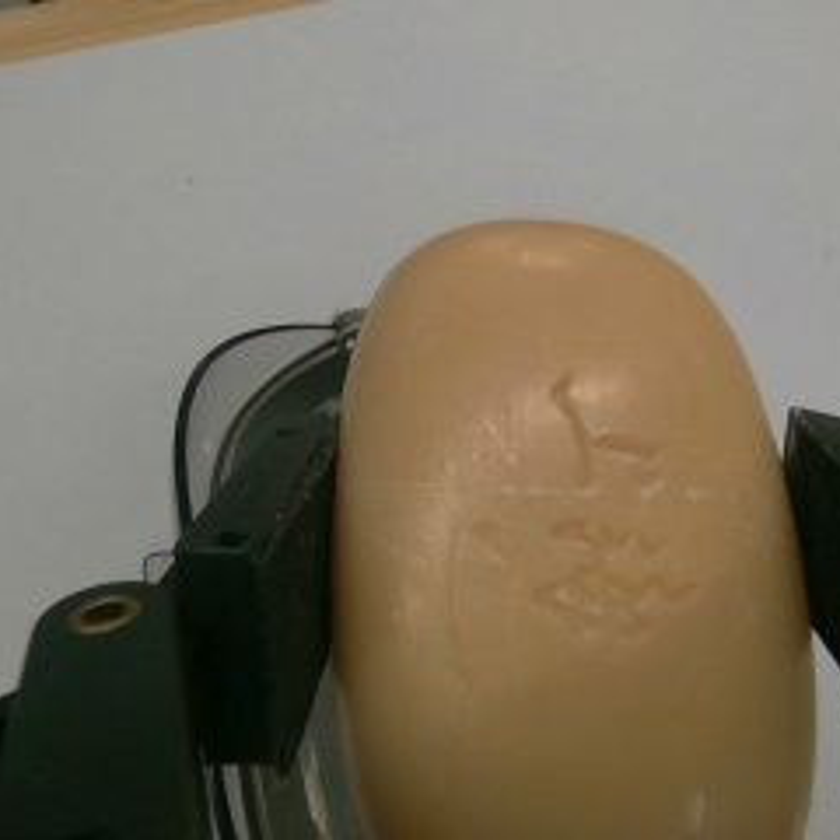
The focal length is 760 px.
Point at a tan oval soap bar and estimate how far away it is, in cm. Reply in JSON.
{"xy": [572, 631], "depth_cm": 7.7}
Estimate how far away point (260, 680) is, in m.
0.070
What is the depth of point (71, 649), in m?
0.062
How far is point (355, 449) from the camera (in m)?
0.090
